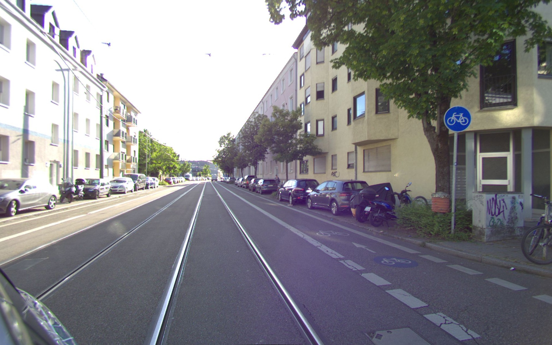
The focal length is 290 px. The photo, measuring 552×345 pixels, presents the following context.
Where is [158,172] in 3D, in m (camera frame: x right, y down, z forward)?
(-24.87, 0.18, 62.96)

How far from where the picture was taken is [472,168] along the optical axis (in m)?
9.82

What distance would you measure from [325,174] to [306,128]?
4190mm

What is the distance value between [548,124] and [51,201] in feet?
65.5

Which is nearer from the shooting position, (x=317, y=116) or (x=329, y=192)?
(x=329, y=192)

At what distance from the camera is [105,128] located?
32.6m

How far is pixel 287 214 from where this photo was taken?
40.2 feet

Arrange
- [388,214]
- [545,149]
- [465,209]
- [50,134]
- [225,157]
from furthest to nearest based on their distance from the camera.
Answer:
[225,157] → [50,134] → [545,149] → [388,214] → [465,209]

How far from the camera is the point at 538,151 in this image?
9828 mm

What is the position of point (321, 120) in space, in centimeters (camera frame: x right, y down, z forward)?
(374, -370, 2162)

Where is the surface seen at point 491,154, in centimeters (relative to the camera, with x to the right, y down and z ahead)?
(856, -66, 1118)

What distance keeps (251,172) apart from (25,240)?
51.4m

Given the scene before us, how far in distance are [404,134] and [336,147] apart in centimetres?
689

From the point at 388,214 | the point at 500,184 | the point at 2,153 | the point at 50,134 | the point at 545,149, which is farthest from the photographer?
the point at 50,134

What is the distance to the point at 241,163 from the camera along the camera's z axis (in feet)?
162

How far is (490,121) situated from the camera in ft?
30.4

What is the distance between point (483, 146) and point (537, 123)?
108 inches

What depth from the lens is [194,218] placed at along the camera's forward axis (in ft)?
35.6

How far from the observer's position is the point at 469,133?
987 cm

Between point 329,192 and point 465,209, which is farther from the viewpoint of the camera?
point 329,192

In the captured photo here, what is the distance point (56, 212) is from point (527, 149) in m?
20.1

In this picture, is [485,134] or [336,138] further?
[336,138]

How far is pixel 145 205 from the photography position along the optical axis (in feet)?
53.0
